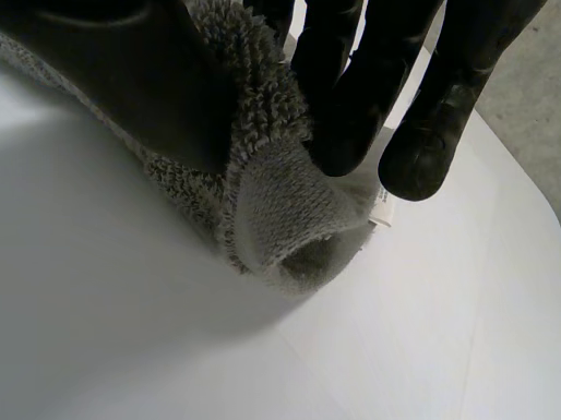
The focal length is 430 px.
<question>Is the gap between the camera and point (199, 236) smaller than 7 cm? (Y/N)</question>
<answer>N</answer>
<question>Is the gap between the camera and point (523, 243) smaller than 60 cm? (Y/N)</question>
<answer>Y</answer>
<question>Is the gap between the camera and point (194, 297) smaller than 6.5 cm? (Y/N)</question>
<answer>N</answer>
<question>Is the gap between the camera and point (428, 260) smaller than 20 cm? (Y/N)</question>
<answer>N</answer>
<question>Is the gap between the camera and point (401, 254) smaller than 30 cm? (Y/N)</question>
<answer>Y</answer>
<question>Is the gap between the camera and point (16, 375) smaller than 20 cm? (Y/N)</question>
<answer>Y</answer>
